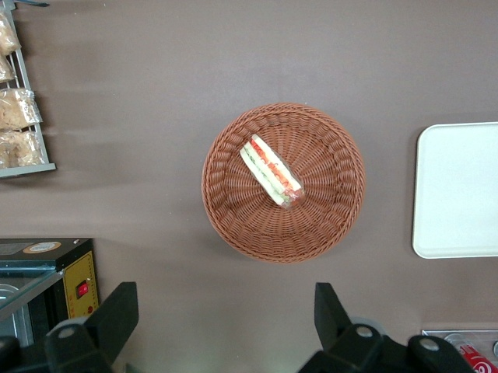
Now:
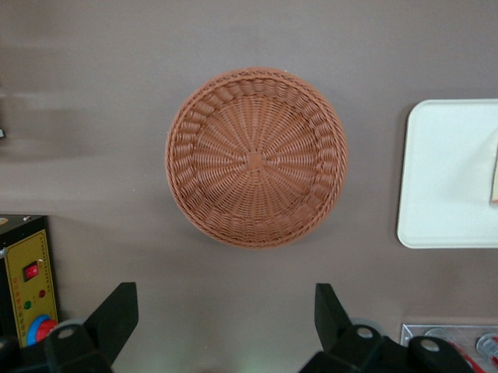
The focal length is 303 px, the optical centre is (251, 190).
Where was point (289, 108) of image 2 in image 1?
[310, 136]
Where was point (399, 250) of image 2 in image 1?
[415, 260]
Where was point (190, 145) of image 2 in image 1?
[222, 172]
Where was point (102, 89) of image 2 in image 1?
[142, 124]
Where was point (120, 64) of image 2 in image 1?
[159, 102]
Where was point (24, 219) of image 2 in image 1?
[74, 242]
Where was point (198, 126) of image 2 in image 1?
[228, 154]
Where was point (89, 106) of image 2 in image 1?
[130, 140]
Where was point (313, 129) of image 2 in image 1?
[332, 154]
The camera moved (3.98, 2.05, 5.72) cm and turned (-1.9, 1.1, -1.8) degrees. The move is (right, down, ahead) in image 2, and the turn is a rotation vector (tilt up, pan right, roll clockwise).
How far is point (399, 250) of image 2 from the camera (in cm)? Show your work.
In image 1: (415, 260)
Lens distortion: small
With the camera's turn undone = (415, 260) rotated by (1.9, -1.1, 1.8) degrees = (404, 254)
Disparity in x = 404 - 399 = 5 px, too small to triangulate
Depth ~ 57.2 cm
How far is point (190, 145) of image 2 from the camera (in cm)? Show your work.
In image 1: (222, 172)
Lens distortion: small
With the camera's turn undone = (222, 172) rotated by (1.9, -1.1, 1.8) degrees = (217, 161)
Disparity in x = 217 - 190 = 27 px
Pixels from centre = 217 - 251 = -34 px
Depth = (focal length * move right - pixels from centre * move ahead) / disparity = (303 * 3.98 - (-34) * 5.72) / 27 = (1205.94 - (-194.48)) / 27 = 1400.42 / 27 = 51.9 cm
